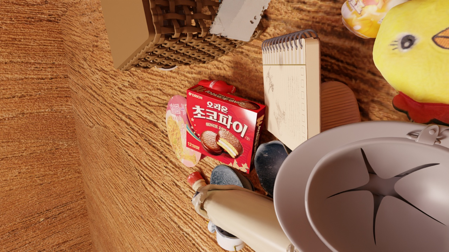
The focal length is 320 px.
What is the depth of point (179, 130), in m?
0.758
